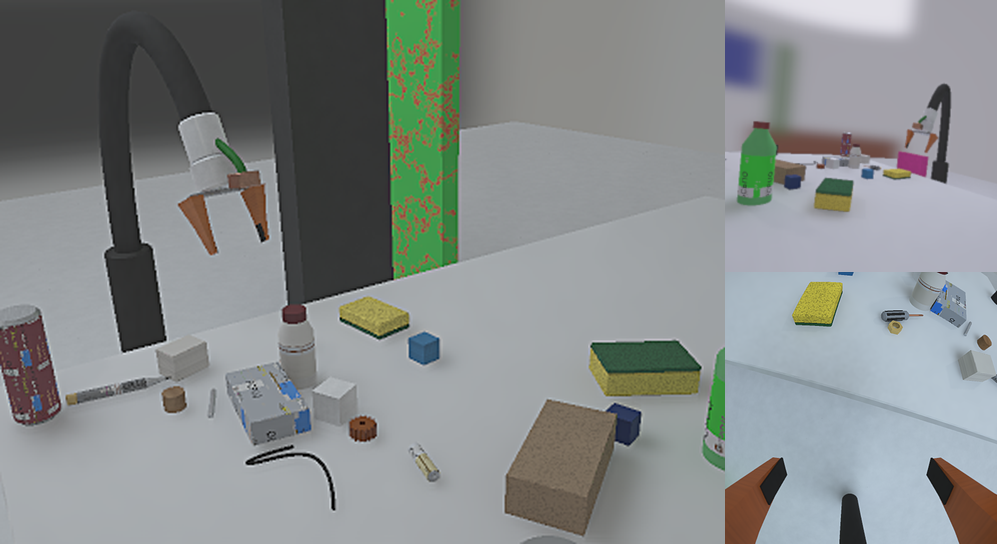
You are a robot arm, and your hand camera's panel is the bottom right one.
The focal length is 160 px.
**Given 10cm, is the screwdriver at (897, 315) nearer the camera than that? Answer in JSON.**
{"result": false}

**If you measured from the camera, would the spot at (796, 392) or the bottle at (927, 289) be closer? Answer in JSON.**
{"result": "bottle at (927, 289)"}

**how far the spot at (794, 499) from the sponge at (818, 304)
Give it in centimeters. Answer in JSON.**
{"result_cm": 93.7}

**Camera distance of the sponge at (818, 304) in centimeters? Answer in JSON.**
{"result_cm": 19.0}

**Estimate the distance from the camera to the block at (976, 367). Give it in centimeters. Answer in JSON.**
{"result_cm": 18.0}

